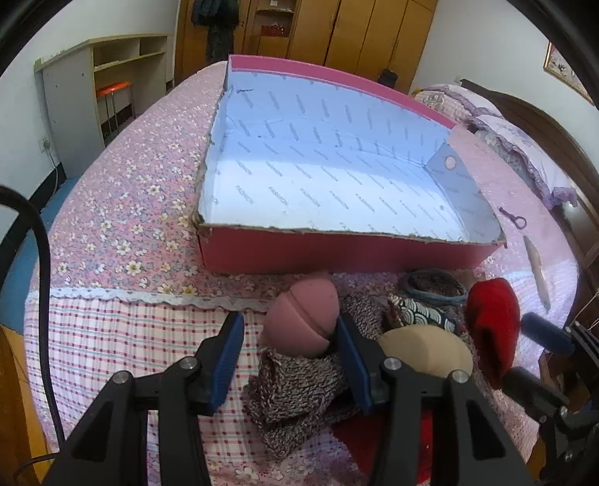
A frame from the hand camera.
1. Depth reading at the surface at (252, 453)? No need to be exact.
approximately 9 cm
2. Depth reading at the surface at (402, 248)? No need to be exact.
approximately 14 cm
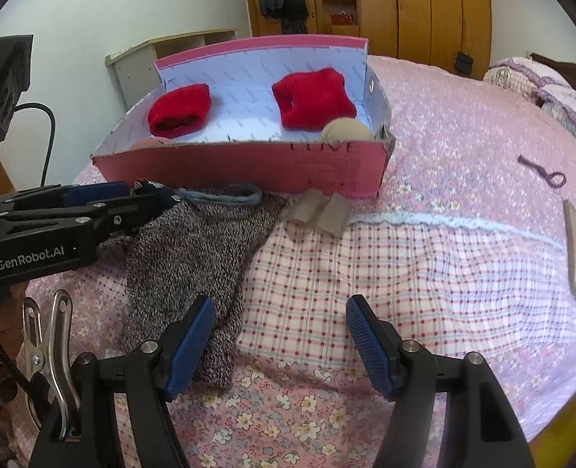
3. Depth reading at the surface at (220, 346)? No need to be exact.
approximately 11 cm
4. Depth reading at the surface at (222, 213)? No need to be exact.
approximately 15 cm
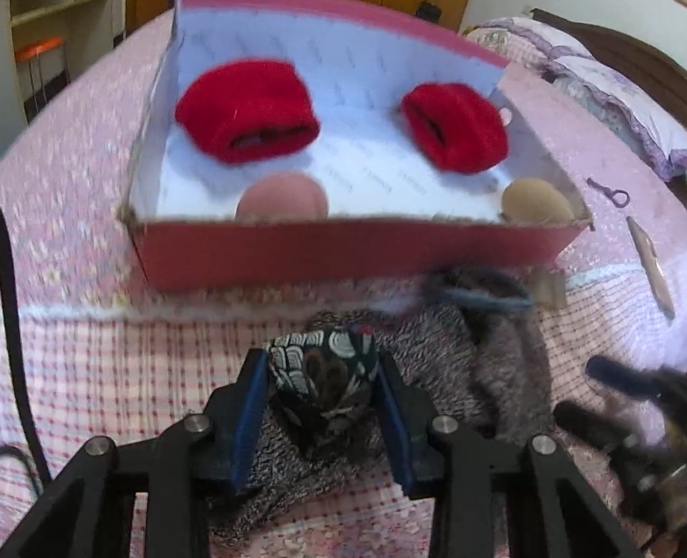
5. Depth reading at the surface at (300, 391)? No need to be exact.
approximately 10 cm
6. Depth reading at the surface at (126, 452)? No need to be exact.
approximately 6 cm
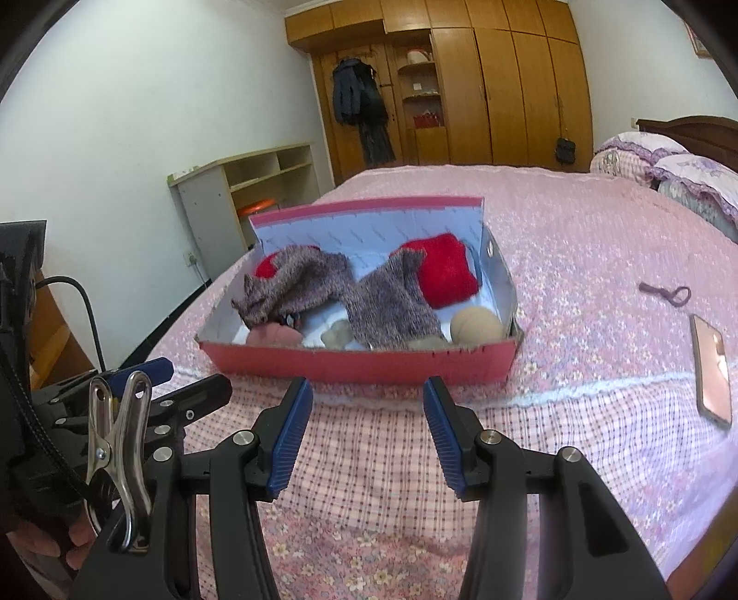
7. Depth reading at the surface at (234, 113)? No need to be exact.
approximately 152 cm
8. Depth reading at the surface at (403, 68)? No need to be exact.
approximately 223 cm
